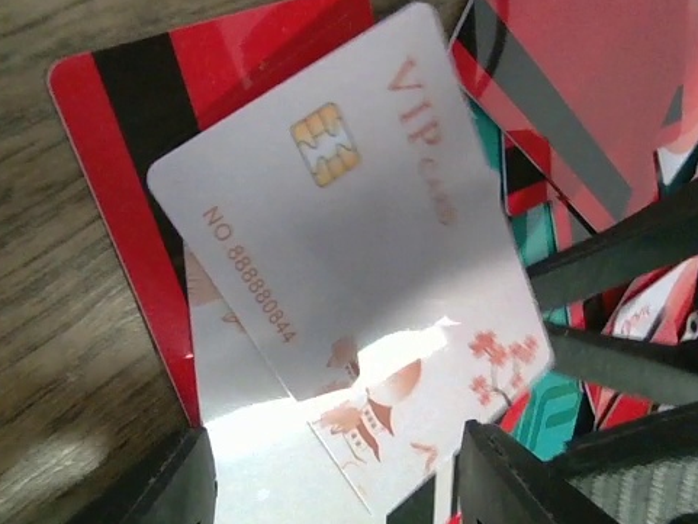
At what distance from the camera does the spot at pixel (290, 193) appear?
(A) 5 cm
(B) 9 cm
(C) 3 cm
B
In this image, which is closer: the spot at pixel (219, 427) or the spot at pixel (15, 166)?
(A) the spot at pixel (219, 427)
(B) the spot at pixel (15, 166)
B
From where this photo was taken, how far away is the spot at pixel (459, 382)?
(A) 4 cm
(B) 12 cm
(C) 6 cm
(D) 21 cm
B
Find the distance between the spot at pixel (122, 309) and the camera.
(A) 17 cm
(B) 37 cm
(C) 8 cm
C
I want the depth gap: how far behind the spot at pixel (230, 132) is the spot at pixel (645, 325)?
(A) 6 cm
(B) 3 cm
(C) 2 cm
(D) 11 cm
D
